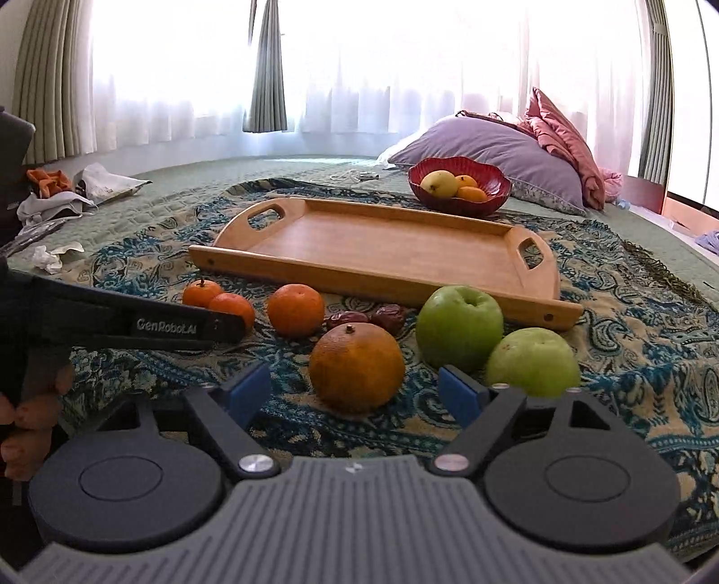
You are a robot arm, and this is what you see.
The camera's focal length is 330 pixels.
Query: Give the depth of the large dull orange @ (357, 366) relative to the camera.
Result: Roughly 15.5 cm.
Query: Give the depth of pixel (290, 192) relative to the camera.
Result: Roughly 66.0 cm.
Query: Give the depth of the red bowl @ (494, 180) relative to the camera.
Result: Roughly 64.1 cm.
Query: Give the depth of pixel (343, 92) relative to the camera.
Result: Roughly 160.4 cm.
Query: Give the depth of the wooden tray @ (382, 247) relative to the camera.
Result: Roughly 37.5 cm.
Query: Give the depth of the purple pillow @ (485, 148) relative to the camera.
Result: Roughly 93.4 cm.
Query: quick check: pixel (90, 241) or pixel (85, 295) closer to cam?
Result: Looks like pixel (85, 295).
